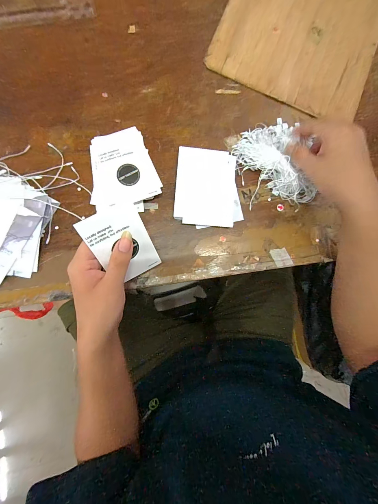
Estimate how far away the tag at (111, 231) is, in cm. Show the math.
Edges: (103, 209), (138, 276)
True span ≈ 8.3 cm
Span in pixels = √((138 − 103)² + (276 − 209)²) = 76 px
Focal length ≈ 230 px
Depth = focal length × true span / span in pixels = 230 × 8.3 / 76 = 25.1 cm
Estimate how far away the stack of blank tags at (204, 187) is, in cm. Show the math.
Edges: (204, 148), (204, 227)
True span ≈ 11.2 cm
Span in pixels = 227 − 148 = 79 px
Depth = focal length × true span / span in pixels = 230 × 11.2 / 79 = 32.6 cm
